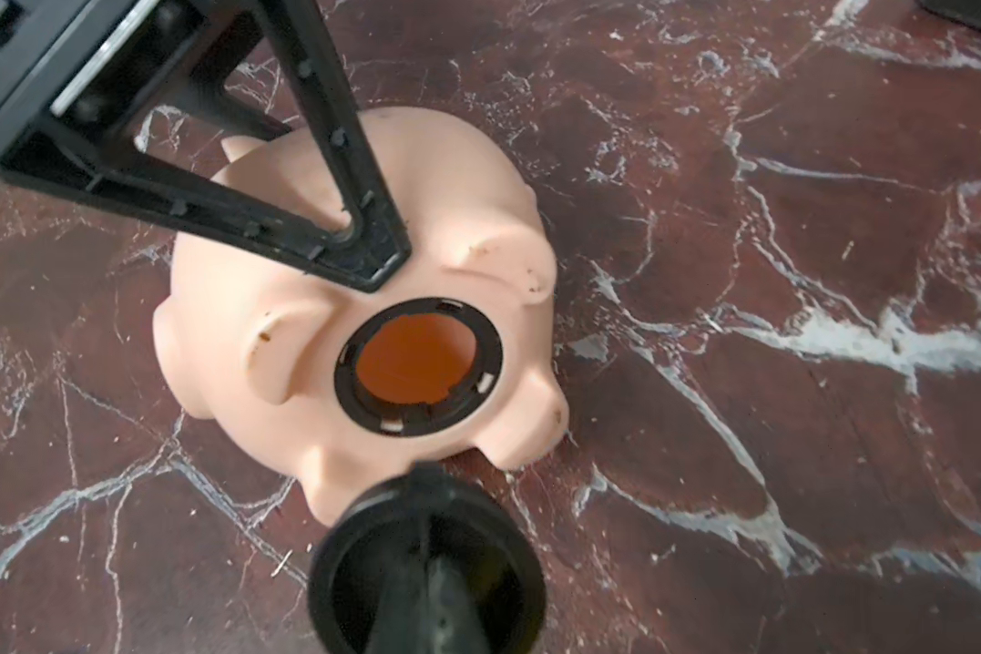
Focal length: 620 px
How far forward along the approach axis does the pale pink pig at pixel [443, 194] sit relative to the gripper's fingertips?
I'd say 7.5 centimetres.
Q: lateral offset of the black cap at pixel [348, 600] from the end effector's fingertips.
About 1.2 centimetres to the left, I think.
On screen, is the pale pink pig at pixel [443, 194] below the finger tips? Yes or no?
No.
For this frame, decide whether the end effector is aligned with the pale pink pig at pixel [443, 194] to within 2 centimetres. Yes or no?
No
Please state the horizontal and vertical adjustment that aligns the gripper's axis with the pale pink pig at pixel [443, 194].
Go 0.4 centimetres to the right and 3.0 centimetres up.
